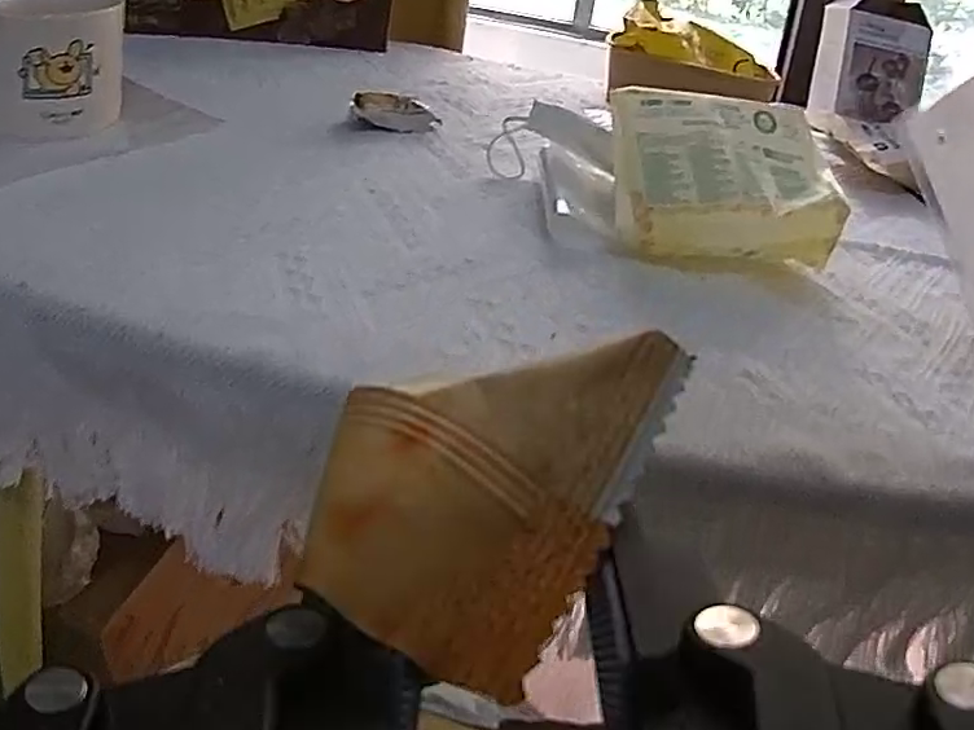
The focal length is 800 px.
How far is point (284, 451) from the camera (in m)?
0.299
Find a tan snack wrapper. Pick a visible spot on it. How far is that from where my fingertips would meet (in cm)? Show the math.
Where the fingertips would meet: pixel (498, 477), depth: about 13.1 cm
Tan snack wrapper: pixel (500, 514), depth: about 8.6 cm
Forward = object depth - fingertip depth = 8.6 - 13.1 = -4.5 cm
Right of the fingertips: about 0.0 cm
Down from the fingertips: about -0.8 cm
Straight-line distance = sqrt(forward^2 + right^2 + down^2) = sqrt((-4.5)^2 + 0.0^2 + (-0.8)^2) = 4.6 cm
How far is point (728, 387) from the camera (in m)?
0.324
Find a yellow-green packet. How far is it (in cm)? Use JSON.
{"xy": [720, 177], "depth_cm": 40.4}
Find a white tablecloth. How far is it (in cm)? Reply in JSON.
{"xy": [254, 294], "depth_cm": 33.2}
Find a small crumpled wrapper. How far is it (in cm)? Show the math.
Location: (396, 113)
Opposite edges: (350, 106), (437, 118)
Size in pixels = sqrt((437 - 350)^2 + (118 - 106)^2) = 88 px
Real size: about 6.3 cm
Distance = focal length * real size / size in pixels = 800 * 6.3 / 88 = 57.3 cm
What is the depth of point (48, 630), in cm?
57.6
